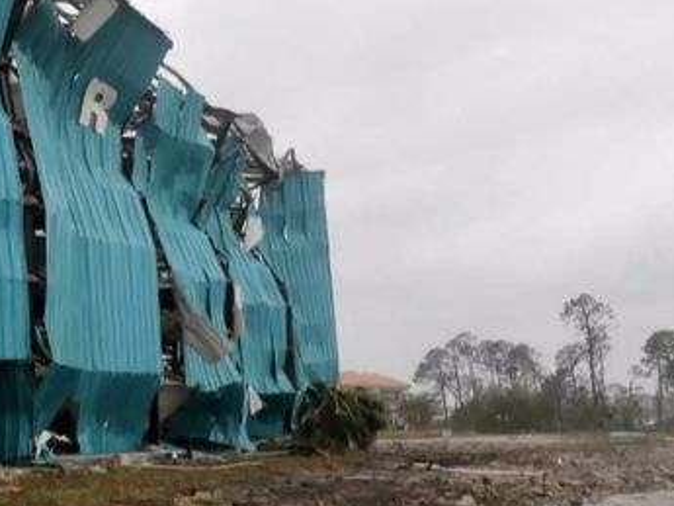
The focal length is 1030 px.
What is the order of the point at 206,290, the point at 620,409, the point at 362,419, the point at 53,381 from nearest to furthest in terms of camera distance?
1. the point at 53,381
2. the point at 206,290
3. the point at 362,419
4. the point at 620,409

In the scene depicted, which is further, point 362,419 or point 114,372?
point 362,419

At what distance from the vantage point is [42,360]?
17116 mm

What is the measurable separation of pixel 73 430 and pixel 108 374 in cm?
136

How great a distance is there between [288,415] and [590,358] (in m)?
44.2

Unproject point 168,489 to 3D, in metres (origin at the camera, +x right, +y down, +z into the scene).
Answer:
(-2.16, 3.04, 13.21)

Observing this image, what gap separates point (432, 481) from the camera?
56.5 ft

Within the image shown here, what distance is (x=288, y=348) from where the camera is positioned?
101ft

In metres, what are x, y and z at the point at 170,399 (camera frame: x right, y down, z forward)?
(-3.82, 3.37, 23.64)

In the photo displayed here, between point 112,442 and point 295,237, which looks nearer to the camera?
point 112,442

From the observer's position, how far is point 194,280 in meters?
23.3

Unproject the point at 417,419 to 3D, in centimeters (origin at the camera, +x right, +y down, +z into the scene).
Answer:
(508, 1062, 6605)

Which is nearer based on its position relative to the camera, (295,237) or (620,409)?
(295,237)

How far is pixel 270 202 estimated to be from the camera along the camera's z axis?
33.0 metres

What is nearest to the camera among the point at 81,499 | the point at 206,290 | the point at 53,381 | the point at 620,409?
the point at 81,499

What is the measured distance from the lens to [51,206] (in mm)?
17556

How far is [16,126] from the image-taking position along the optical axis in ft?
58.7

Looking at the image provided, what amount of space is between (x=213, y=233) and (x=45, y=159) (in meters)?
9.24

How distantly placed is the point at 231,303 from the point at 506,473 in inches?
340

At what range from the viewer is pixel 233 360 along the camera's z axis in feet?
80.5

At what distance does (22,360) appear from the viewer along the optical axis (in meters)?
16.2

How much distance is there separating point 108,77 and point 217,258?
682 centimetres

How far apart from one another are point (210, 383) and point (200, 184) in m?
5.02
